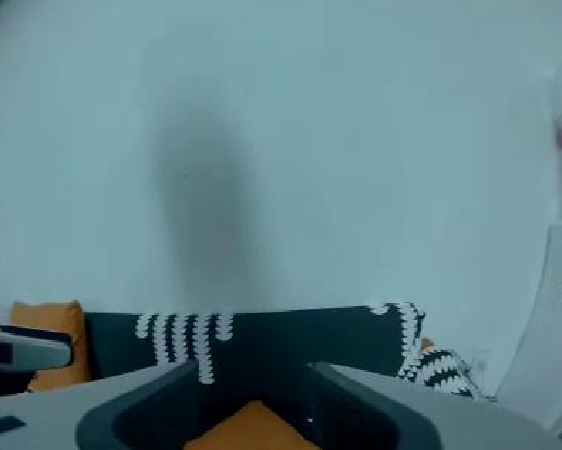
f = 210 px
Of the surface at (100, 202) and the surface at (245, 389), the one farther from the camera is the surface at (100, 202).
In this image, the depth of the surface at (244, 406) is roughly 402 mm.
Along the camera's viewing axis, the surface at (226, 359) is 454 mm out.
In camera coordinates, the surface at (145, 353) has a depth of 471 mm.
